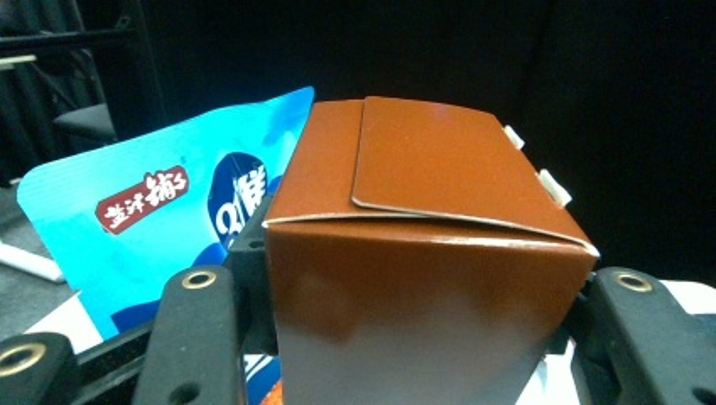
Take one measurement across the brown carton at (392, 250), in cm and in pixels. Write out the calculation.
Physical size ≈ 5.6 cm
Edge pixels: (267, 250), (595, 250)
Apparent size = 595 − 267 = 328 px
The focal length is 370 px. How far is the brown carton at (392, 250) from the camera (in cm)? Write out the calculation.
Depth = focal length × physical size ÷ apparent size = 370 × 5.6 ÷ 328 = 6.3 cm
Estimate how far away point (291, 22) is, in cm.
106.2
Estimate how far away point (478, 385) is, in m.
0.083
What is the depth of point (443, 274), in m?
0.065
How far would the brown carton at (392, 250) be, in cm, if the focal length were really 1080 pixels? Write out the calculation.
Depth = focal length × physical size ÷ apparent size = 1080 × 5.6 ÷ 328 = 18.4 cm
